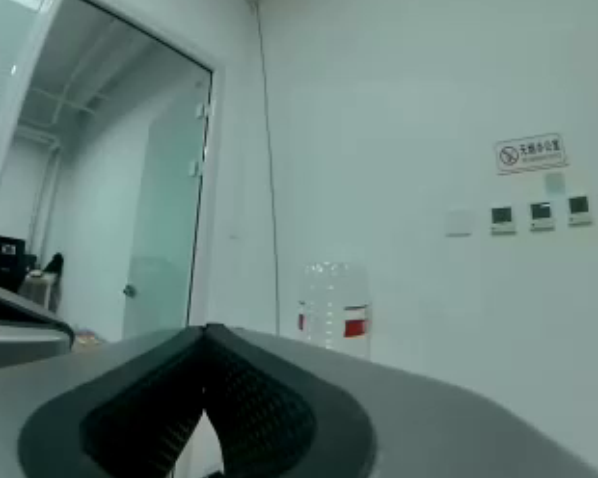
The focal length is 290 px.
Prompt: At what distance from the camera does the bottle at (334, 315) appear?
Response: Roughly 3.4 ft from the viewpoint.

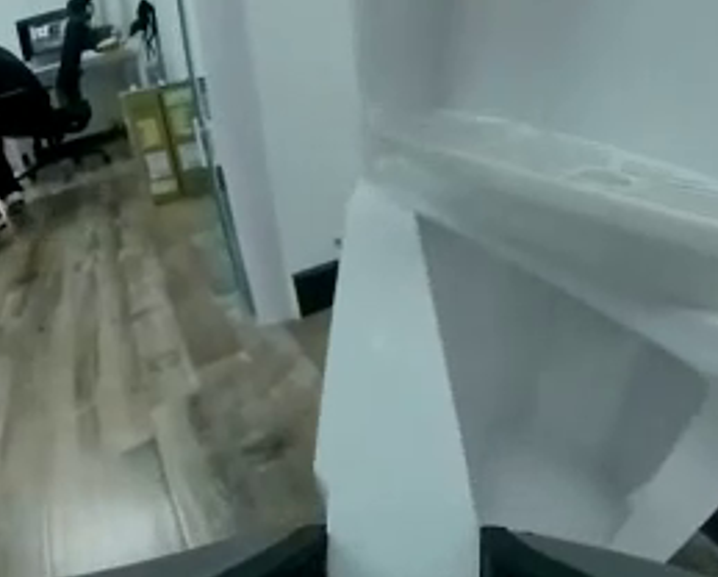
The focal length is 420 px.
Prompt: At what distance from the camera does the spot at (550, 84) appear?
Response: Roughly 0.6 ft from the viewpoint.

